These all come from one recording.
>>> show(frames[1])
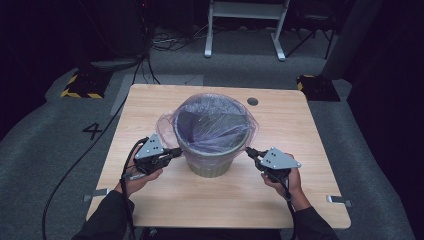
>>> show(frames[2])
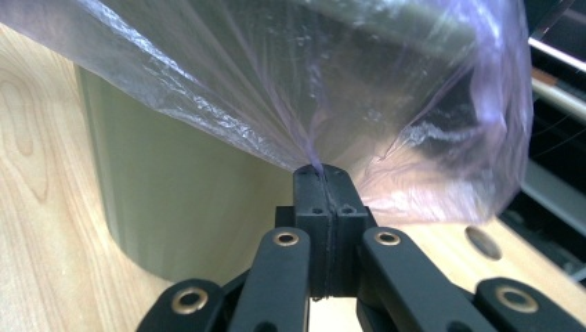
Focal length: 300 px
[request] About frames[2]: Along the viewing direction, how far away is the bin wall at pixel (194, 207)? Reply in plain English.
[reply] It's 14.8 cm away.
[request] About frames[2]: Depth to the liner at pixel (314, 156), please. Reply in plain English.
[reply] Close to 11.3 cm.
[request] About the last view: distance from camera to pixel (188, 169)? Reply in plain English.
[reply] About 13.3 cm.
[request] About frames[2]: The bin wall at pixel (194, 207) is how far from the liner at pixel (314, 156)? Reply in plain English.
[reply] 7.1 cm
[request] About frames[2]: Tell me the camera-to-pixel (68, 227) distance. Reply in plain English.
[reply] 19.8 cm from the camera.
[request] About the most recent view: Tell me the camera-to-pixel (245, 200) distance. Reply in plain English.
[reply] 13.5 cm from the camera.
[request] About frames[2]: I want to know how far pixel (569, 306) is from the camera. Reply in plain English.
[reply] Estimated at 34.8 cm.
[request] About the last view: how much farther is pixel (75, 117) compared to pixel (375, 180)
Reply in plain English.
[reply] Pixel (75, 117) is 14.0 cm farther back.
